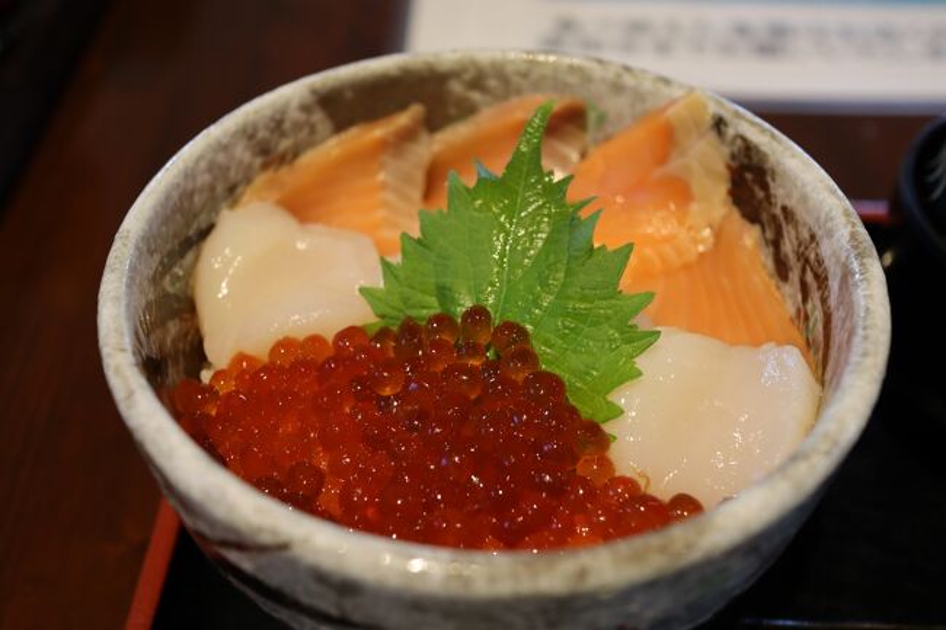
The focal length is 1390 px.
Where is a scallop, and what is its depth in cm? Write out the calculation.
Location: (710, 415)
Edges: (611, 445), (817, 383)
Size in the image = √((817 − 611)² + (445 − 383)²) = 215 px
True size ≈ 4.1 cm
Depth = focal length × true size / size in the image = 1390 × 4.1 / 215 = 26.5 cm
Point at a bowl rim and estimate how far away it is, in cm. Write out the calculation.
Location: (470, 562)
Edges: (109, 387), (860, 422)
Size in the image = √((860 − 109)² + (422 − 387)²) = 752 px
True size ≈ 12.1 cm
Depth = focal length × true size / size in the image = 1390 × 12.1 / 752 = 22.4 cm
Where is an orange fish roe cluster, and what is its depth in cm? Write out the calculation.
Location: (424, 437)
Edges: (175, 389), (699, 507)
Size in the image = √((699 − 175)² + (507 − 389)²) = 537 px
True size ≈ 10.0 cm
Depth = focal length × true size / size in the image = 1390 × 10.0 / 537 = 25.9 cm
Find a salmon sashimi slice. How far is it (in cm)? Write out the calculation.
Location: (358, 179)
Edges: (237, 205), (430, 160)
Size in the image = √((430 − 237)² + (205 − 160)²) = 198 px
True size ≈ 4.6 cm
Depth = focal length × true size / size in the image = 1390 × 4.6 / 198 = 32.3 cm
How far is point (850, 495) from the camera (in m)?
0.314
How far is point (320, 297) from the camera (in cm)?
29.3
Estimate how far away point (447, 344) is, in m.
0.275
